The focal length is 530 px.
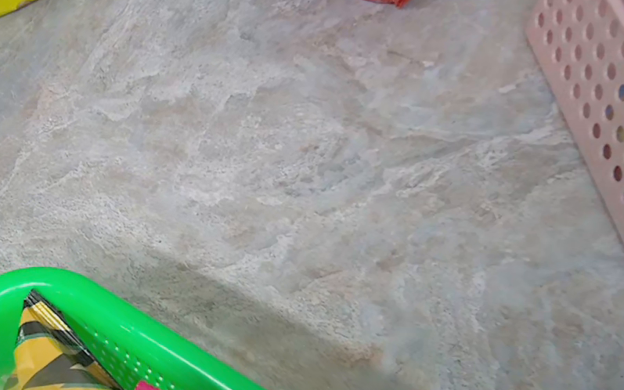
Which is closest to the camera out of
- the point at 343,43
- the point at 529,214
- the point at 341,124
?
the point at 529,214

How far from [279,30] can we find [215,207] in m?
0.167

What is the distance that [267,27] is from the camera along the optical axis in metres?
0.490

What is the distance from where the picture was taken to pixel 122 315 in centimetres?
25.0

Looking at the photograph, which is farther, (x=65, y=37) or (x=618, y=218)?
(x=65, y=37)

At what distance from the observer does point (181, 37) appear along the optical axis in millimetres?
490

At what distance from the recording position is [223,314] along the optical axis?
355 mm

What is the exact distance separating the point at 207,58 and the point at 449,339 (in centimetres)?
28.4

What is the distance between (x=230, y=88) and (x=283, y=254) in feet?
0.496

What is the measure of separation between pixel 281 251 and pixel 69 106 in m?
0.235

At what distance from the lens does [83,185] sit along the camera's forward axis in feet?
1.336

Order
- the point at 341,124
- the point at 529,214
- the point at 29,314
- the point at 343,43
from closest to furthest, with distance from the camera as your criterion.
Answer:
the point at 29,314 → the point at 529,214 → the point at 341,124 → the point at 343,43

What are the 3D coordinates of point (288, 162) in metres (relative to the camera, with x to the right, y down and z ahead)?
(-0.020, -0.022, 0.419)

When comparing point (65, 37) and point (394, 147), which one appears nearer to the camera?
point (394, 147)

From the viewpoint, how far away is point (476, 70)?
459mm

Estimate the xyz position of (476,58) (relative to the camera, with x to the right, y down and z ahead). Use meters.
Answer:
(0.108, -0.088, 0.465)

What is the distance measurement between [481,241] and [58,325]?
27.1 centimetres

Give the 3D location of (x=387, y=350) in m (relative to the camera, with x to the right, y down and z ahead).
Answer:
(0.044, 0.090, 0.349)

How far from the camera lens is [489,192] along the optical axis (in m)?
0.407

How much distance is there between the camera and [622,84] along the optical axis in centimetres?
37.1

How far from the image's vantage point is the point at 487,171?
416 mm

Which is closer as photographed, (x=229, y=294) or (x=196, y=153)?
(x=229, y=294)

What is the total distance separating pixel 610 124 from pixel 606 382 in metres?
0.136
